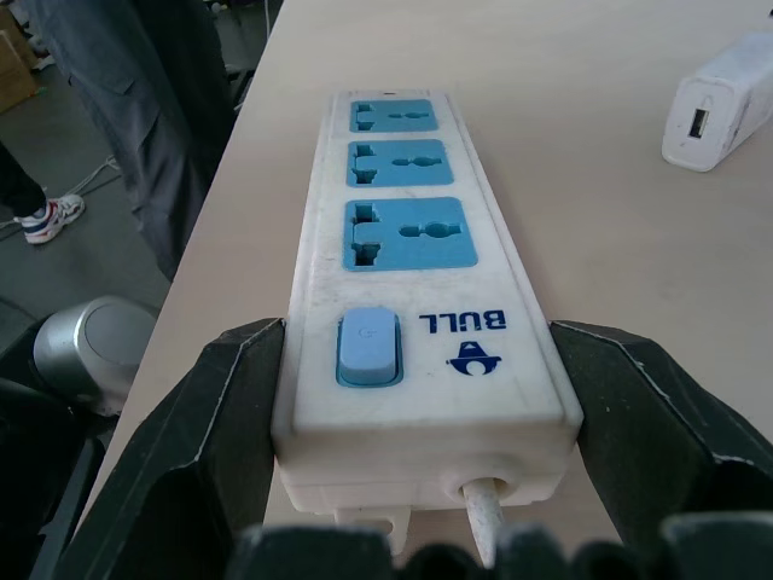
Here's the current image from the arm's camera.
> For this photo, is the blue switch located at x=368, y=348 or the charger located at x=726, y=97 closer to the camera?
The blue switch.
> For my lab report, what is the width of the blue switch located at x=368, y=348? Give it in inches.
Roughly 0.5 inches.
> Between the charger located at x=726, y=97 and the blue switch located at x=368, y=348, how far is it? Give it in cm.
Roughly 17.8 centimeters.
